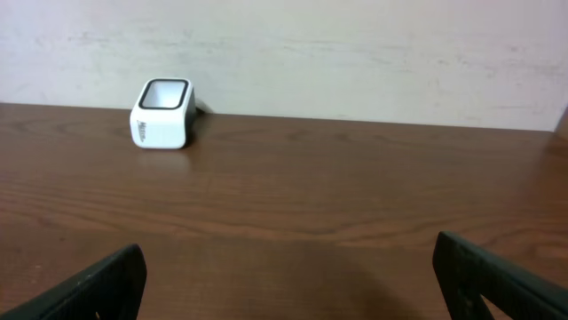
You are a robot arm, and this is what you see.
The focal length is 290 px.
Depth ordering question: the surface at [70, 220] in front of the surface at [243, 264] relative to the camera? No
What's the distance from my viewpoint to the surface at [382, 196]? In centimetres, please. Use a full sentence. The distance between the camera and the surface at [382, 196] comes out to 39.1 centimetres.
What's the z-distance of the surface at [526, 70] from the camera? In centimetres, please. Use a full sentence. The range from the camera to the surface at [526, 70] is 52.6 centimetres.
